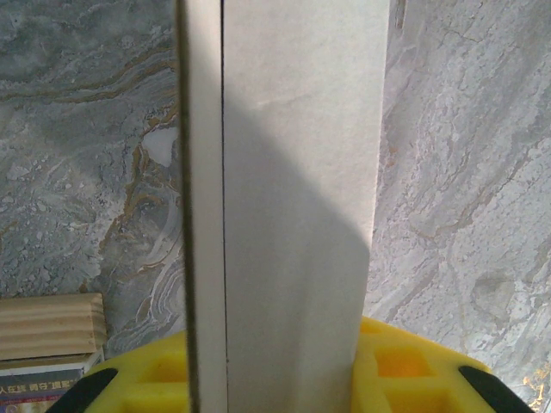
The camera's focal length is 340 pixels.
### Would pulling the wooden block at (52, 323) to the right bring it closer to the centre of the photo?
yes

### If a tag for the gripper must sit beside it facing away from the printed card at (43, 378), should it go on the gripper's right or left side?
right

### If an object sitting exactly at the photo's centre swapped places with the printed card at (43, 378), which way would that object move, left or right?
left

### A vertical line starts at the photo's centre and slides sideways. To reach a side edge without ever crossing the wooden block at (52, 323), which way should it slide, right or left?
right

